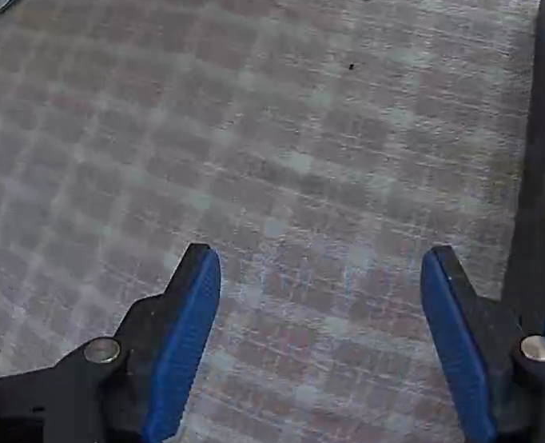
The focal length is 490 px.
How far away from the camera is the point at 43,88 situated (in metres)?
0.331

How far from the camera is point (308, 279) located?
10.05 inches

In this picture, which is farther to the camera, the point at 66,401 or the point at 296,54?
the point at 296,54

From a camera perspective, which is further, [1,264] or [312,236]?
[1,264]

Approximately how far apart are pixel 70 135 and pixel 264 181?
145 millimetres

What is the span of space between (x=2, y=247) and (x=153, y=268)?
126mm

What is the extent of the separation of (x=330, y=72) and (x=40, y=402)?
0.804ft

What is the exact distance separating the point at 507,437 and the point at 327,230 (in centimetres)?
19.5

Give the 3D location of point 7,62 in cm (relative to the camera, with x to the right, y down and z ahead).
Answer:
(-22.4, -12.0, 35.0)

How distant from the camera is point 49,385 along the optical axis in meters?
0.073

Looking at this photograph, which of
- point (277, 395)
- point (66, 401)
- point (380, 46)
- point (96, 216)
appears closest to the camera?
point (66, 401)

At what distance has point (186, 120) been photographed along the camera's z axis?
29.3cm

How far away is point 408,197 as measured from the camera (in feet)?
0.820

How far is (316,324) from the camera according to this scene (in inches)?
9.83

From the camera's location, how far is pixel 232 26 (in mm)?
300

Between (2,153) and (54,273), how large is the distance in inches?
4.27

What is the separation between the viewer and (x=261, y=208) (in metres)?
0.269

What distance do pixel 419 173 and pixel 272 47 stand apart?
0.392 ft

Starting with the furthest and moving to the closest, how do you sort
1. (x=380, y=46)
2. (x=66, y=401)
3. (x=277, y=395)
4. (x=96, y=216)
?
(x=96, y=216) > (x=380, y=46) > (x=277, y=395) > (x=66, y=401)

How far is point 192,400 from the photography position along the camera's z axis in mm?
258

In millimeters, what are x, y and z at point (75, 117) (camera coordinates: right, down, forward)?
(-138, -67, 317)

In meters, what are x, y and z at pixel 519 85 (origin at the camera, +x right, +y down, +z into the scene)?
(0.140, -0.073, 0.245)

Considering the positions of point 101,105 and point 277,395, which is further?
point 101,105
